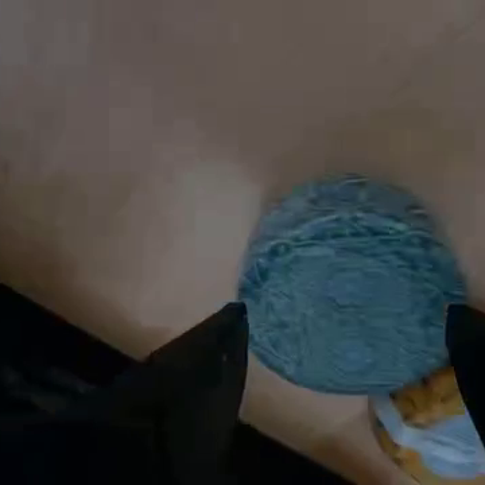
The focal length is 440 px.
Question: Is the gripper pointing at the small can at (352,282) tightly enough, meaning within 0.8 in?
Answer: Yep

